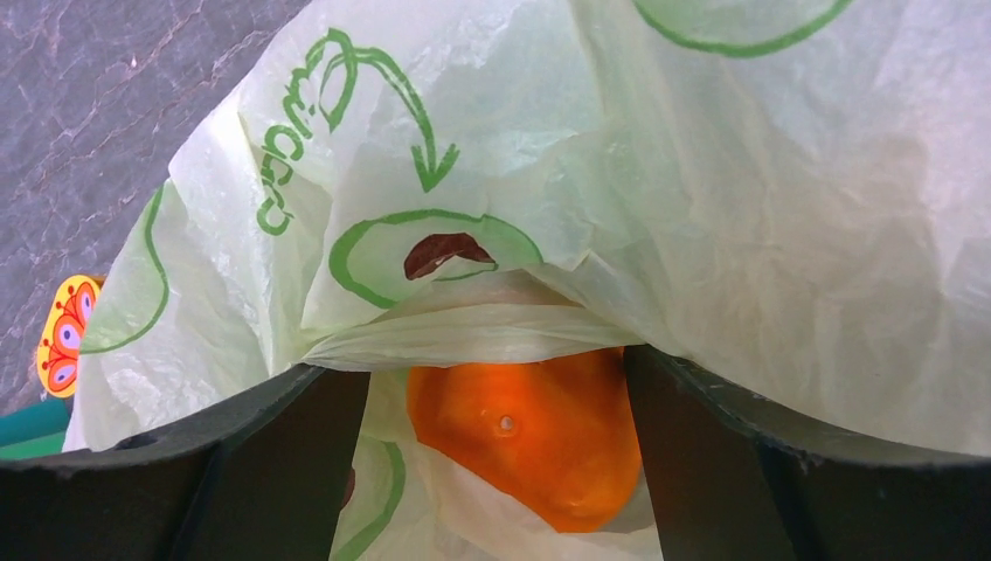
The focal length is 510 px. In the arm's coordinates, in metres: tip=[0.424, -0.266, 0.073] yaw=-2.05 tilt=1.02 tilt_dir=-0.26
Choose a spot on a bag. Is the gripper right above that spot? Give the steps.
Bag: pixel (514, 180)
Going straight down, the gripper lands at: (496, 344)
Gap right in the picture ≈ 0.016 m
Gap up in the picture ≈ 0.038 m
Picture right, in the arm's axes = (cos(yaw), sin(yaw)) = (cos(-2.05), sin(-2.05)) = (-0.461, -0.887)
Picture up, in the arm's axes = (-sin(yaw), cos(yaw)) = (0.887, -0.461)
Move = gap right · picture right + gap up · picture up = 0.016 · (-0.461, -0.887) + 0.038 · (0.887, -0.461) = (0.026, -0.032) m
Goal = tip + move = (0.424, -0.266) + (0.026, -0.032) = (0.450, -0.298) m
Length of the move = √(0.026² + (-0.032)²) = 0.041 m
Lined up (within 0.02 m)? 0.041 ≥ 0.02, so no
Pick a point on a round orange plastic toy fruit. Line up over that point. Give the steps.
Round orange plastic toy fruit: pixel (527, 421)
Going straight down, the gripper lands at: (496, 344)
Gap right in the picture ≈ 0.012 m
Gap up in the picture ≈ -0.019 m
Picture right, in the arm's axes = (cos(yaw), sin(yaw)) = (cos(-2.05), sin(-2.05)) = (-0.461, -0.887)
Picture up, in the arm's axes = (-sin(yaw), cos(yaw)) = (0.887, -0.461)
Move = gap right · picture right + gap up · picture up = 0.012 · (-0.461, -0.887) + (-0.019) · (0.887, -0.461) = (-0.022, -0.002) m
Goal = tip + move = (0.424, -0.266) + (-0.022, -0.002) = (0.402, -0.268) m
Length of the move = √((-0.022)² + (-0.002)²) = 0.022 m
Lined up before moving (within 0.02 m)? 0.022 ≥ 0.02, so no
